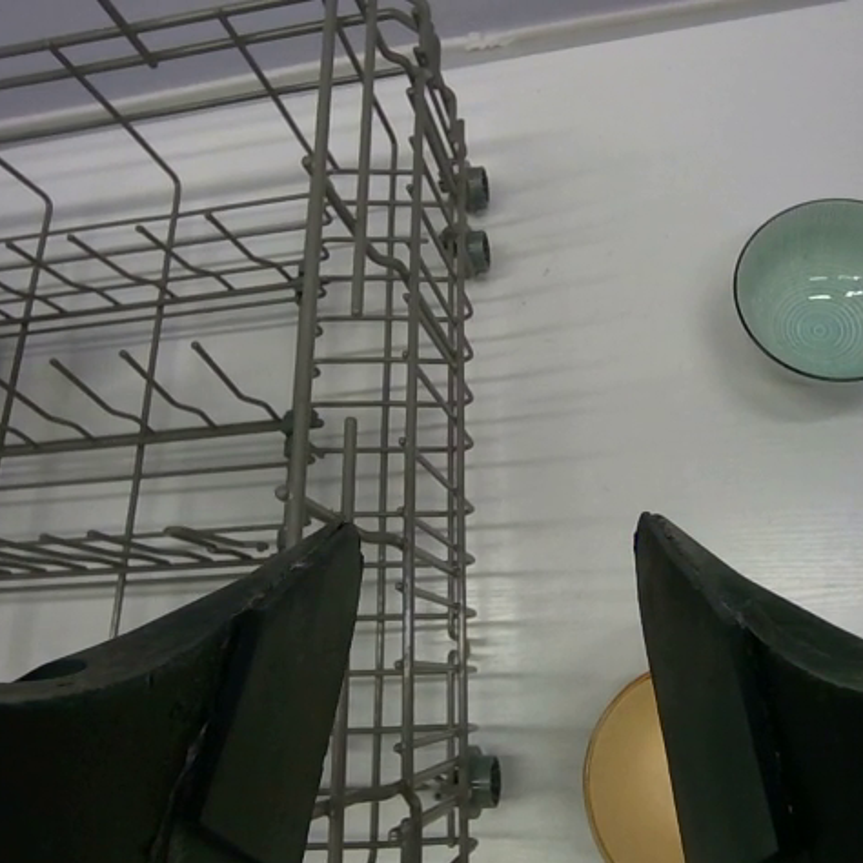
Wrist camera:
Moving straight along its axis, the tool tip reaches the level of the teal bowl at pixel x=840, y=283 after 26 centimetres.
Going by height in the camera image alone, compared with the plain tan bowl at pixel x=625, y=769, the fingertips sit higher.
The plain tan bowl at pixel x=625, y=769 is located 27 centimetres from the end effector's fingertips.
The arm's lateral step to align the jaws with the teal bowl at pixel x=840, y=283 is 19 centimetres to the right.
